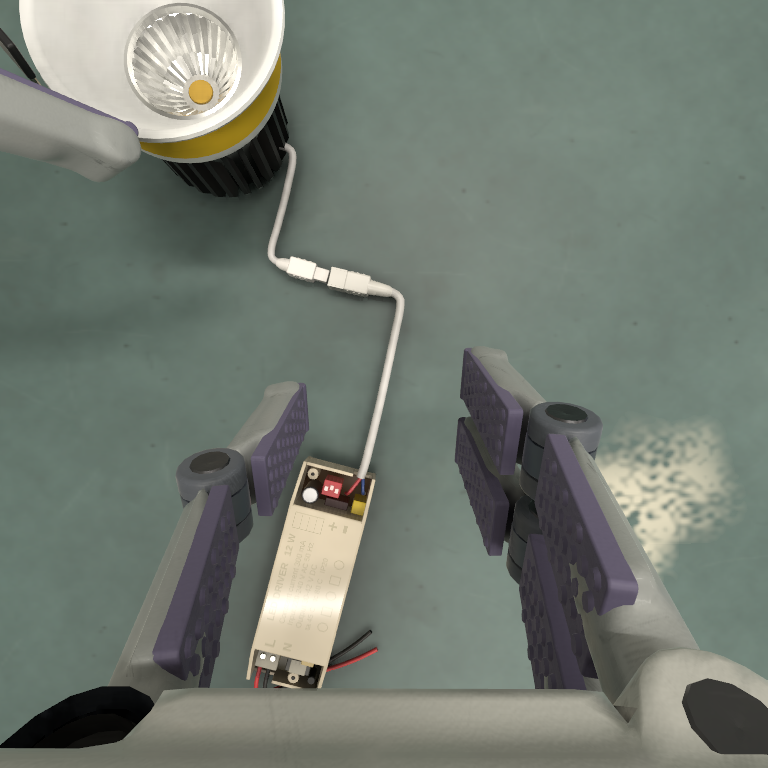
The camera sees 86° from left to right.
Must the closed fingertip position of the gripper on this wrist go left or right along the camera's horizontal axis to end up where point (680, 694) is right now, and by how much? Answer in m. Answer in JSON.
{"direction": "right", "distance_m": 0.027}

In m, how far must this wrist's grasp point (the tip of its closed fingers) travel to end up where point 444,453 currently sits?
0.100

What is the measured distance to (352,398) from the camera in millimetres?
219

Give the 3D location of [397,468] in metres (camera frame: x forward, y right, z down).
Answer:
(0.220, 0.007, 0.045)

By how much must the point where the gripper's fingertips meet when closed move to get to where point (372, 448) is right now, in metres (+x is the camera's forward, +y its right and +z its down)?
(0.076, -0.006, 0.018)

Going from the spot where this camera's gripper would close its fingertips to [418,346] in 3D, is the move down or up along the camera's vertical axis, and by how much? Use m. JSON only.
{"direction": "up", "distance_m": 0.035}

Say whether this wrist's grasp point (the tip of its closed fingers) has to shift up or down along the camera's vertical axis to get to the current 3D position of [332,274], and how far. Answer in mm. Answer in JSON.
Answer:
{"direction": "up", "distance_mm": 71}

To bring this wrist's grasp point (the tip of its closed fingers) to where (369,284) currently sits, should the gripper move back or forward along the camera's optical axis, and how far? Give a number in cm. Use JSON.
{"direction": "forward", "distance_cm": 8.0}

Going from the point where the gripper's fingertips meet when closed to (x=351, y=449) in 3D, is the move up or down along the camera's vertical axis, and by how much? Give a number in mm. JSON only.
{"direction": "down", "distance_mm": 21}

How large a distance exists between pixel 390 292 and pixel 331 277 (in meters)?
0.031

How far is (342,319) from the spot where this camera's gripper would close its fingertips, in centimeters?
10.3

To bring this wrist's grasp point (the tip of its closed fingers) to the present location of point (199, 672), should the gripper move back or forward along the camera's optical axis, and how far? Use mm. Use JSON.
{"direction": "back", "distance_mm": 69}

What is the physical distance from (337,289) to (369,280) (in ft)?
0.058

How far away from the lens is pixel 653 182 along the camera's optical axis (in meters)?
0.224

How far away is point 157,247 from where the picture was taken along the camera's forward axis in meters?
0.214

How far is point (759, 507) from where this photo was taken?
22.9cm

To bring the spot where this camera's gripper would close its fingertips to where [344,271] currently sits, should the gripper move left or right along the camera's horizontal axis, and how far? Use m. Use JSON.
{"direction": "left", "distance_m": 0.020}

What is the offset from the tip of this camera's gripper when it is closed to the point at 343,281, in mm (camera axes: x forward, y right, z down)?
(80, -21, -67)

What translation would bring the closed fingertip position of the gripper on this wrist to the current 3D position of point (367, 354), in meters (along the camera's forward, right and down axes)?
(0.089, -0.009, -0.030)
